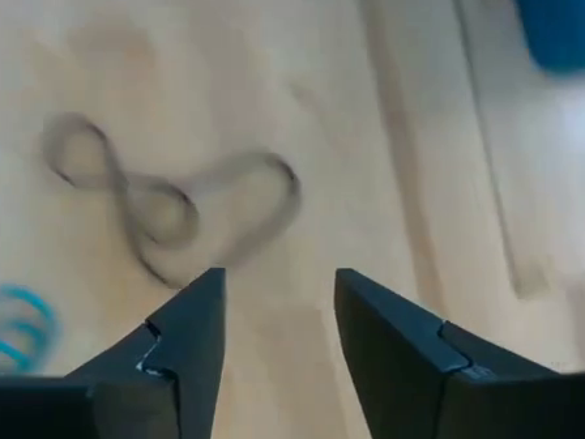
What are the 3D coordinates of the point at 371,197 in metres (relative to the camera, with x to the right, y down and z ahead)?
(0.033, -0.009, 0.186)

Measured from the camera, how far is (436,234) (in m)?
0.193

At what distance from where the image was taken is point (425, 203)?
192mm

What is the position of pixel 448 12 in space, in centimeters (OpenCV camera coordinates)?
(6.9, -9.2, 19.4)

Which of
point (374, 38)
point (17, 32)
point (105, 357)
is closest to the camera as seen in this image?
point (105, 357)

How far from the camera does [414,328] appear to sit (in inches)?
2.96

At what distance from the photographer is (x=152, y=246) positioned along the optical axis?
0.166 m

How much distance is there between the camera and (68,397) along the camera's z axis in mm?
32

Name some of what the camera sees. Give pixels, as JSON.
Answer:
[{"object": "dark band", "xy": [176, 200]}]

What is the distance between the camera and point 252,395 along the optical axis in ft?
0.574

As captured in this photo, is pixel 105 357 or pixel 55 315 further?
pixel 55 315

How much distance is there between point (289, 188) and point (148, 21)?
0.089 meters

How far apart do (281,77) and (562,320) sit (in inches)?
6.63

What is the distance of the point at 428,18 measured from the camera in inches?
7.57

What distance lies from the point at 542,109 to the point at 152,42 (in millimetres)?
176

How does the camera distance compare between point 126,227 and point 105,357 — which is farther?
point 126,227

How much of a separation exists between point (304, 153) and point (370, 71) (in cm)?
4.6

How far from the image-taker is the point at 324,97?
0.182m
